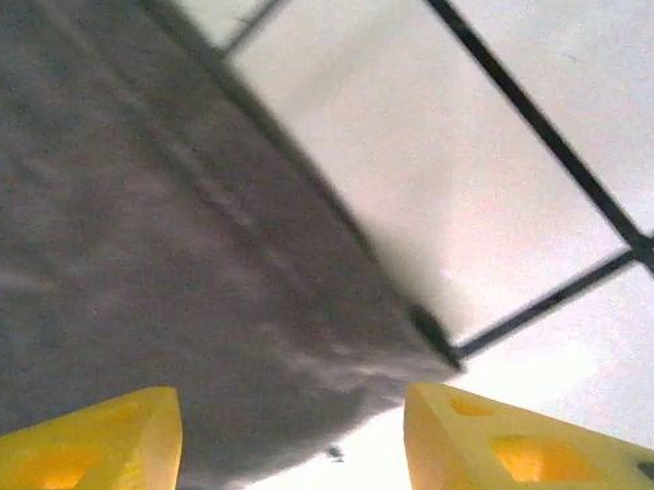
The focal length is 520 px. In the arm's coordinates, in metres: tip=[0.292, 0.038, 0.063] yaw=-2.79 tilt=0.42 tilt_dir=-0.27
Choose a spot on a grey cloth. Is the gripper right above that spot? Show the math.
Grey cloth: at (85, 233)
Where the gripper would land: (355, 305)
Error right in the image ≈ -0.087 m
Error up in the image ≈ 0.015 m
Image right, in the arm's axes = (cos(yaw), sin(yaw)) = (cos(-2.79), sin(-2.79)) = (-0.939, -0.344)
Image up, in the arm's axes = (-sin(yaw), cos(yaw)) = (0.344, -0.939)
Move = error right × image right + error up × image up = -0.087 × (-0.939, -0.344) + 0.015 × (0.344, -0.939) = (0.087, 0.016) m
Target = tip + move = (0.292, 0.038) + (0.087, 0.016) = (0.379, 0.054) m
Distance to move = √(0.087² + 0.016²) = 0.088 m
Lined up (within 0.02 m)? 0.088 ≥ 0.02, so no
